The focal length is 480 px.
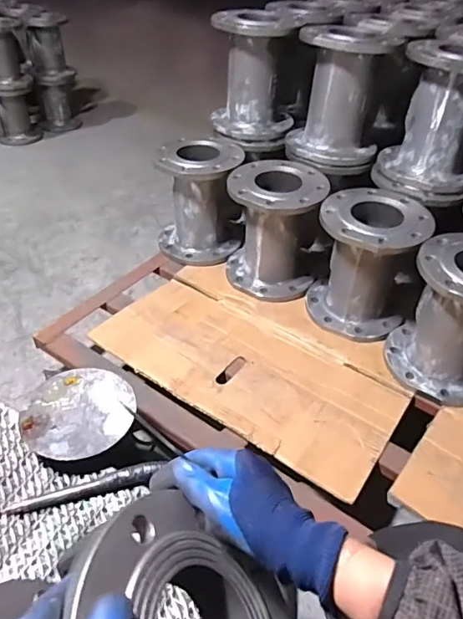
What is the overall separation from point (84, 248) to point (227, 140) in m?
0.559

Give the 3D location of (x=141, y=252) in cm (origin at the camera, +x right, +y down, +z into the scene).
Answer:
(-27.2, -17.3, 144.9)

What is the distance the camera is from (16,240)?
1.469 m

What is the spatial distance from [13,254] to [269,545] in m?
1.305

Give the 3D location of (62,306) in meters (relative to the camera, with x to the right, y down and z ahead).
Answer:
(-0.448, -0.008, 1.269)

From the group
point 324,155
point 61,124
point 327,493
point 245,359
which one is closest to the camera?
point 327,493

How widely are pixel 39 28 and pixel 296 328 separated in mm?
1661

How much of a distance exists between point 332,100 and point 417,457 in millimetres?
741

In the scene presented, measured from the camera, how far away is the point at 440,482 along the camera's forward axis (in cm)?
75.9

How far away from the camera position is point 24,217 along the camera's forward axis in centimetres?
157.2

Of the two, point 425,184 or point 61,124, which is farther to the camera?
point 61,124

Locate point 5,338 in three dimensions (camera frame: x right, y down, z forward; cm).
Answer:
(-54.5, 6.9, 115.4)

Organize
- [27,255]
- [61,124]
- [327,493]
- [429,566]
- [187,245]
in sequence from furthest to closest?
1. [61,124]
2. [27,255]
3. [187,245]
4. [327,493]
5. [429,566]

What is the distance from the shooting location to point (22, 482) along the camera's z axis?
0.680 metres

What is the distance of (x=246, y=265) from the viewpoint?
1152 millimetres

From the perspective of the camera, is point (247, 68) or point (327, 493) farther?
point (247, 68)

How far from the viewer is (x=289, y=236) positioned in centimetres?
104.4

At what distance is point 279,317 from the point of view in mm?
1064

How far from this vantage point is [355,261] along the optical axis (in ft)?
3.095

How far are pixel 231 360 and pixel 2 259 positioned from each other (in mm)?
838

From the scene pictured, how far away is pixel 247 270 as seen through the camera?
3.753 ft

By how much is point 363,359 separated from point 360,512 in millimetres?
335
